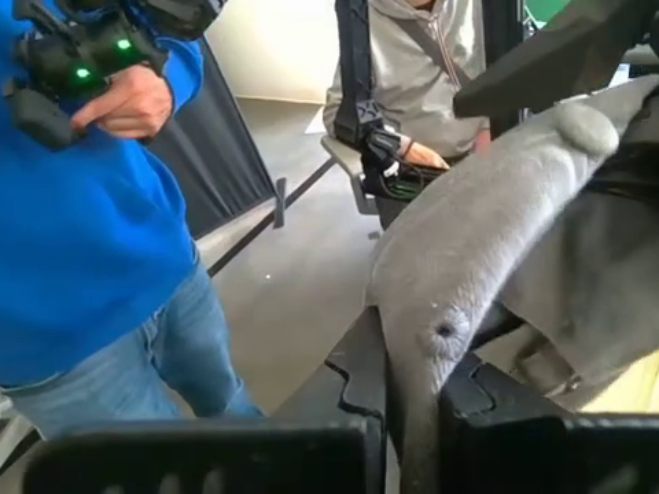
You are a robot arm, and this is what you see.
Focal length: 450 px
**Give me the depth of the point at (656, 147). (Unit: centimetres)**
The depth is 13.9 centimetres.

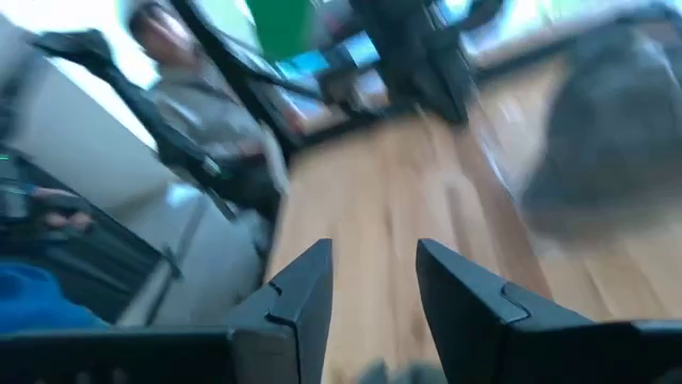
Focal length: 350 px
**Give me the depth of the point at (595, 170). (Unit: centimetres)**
The depth is 32.8 centimetres.

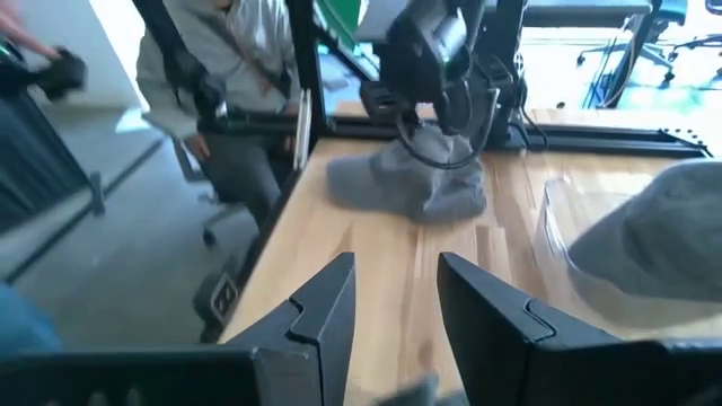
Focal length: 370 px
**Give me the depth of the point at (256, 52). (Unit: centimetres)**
The depth is 143.1 centimetres.

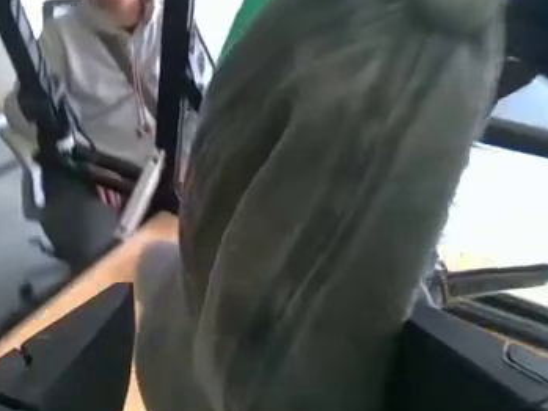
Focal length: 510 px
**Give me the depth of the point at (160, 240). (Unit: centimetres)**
The depth is 72.0 centimetres.

